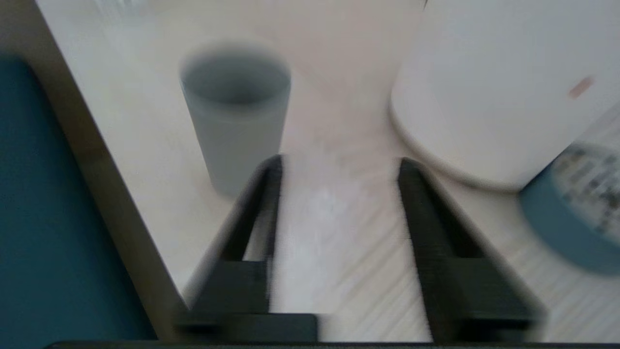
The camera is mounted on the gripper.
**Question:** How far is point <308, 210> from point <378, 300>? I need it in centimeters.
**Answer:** It's about 9.8 centimeters.

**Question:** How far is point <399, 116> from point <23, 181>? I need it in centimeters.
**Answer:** It's about 69.3 centimeters.

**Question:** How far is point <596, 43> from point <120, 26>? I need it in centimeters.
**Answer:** It's about 52.6 centimeters.

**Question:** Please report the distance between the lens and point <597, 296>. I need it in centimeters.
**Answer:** I'd estimate 27.5 centimeters.

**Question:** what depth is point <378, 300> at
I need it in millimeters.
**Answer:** Looks like 250 millimeters.

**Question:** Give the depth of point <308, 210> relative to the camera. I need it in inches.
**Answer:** Approximately 11.5 inches.

